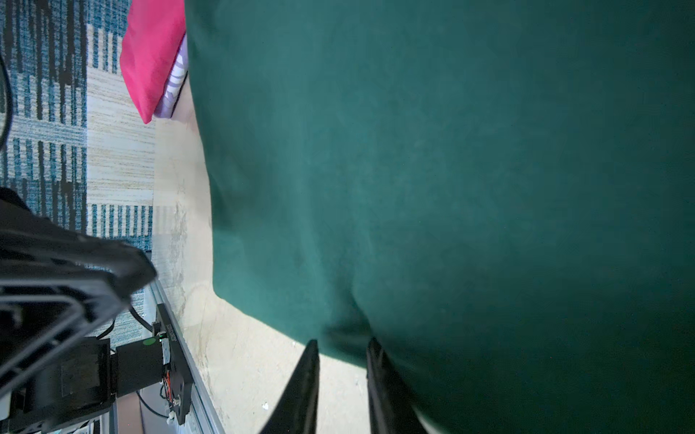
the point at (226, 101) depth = 13.6 centimeters.
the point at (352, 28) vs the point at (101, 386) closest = The point at (352, 28).
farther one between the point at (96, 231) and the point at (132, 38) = The point at (96, 231).
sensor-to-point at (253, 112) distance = 11.9 centimeters.
